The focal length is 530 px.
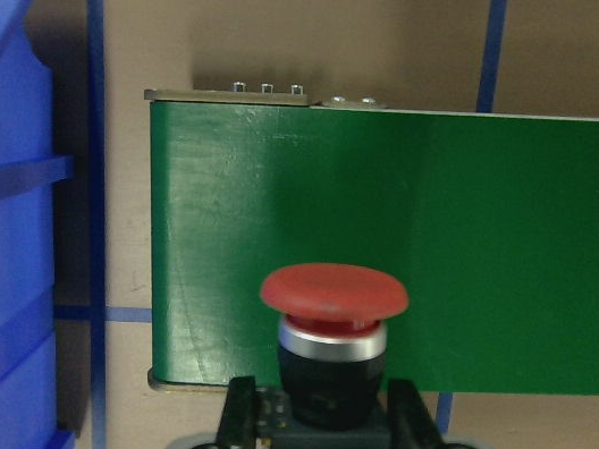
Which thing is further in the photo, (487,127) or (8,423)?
(8,423)

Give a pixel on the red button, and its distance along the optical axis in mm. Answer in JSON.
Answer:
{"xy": [334, 291], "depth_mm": 135}

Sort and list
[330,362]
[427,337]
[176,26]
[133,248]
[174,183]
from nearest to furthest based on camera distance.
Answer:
1. [330,362]
2. [174,183]
3. [427,337]
4. [176,26]
5. [133,248]

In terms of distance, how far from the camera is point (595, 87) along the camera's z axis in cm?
32.9

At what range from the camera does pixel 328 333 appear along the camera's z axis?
13.0 cm

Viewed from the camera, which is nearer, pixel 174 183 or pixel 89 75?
pixel 174 183

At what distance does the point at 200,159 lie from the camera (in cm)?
26.3

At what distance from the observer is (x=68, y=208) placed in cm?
33.5

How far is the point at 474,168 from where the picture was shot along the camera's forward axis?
0.885ft

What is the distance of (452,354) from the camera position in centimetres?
28.9

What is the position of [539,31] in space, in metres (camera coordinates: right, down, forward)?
(0.145, -0.117, 0.321)

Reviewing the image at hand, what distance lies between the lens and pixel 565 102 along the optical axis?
1.084ft

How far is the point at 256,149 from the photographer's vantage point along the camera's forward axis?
0.863ft

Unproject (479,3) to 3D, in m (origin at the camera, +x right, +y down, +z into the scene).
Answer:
(0.108, -0.132, 0.316)

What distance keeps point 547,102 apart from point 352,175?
0.494 feet

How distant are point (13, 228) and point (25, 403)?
0.11 m

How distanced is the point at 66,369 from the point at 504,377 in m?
0.28

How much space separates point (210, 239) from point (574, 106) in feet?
0.79
